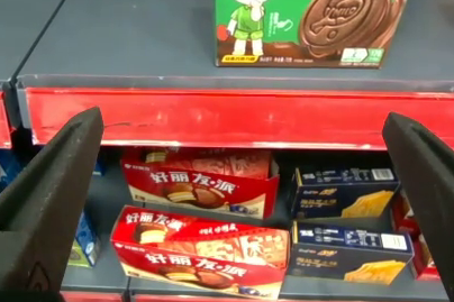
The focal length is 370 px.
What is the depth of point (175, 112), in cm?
26.0
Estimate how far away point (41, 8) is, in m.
0.320
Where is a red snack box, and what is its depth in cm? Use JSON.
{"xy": [188, 250], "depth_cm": 47.6}
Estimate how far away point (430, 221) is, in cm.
9.4
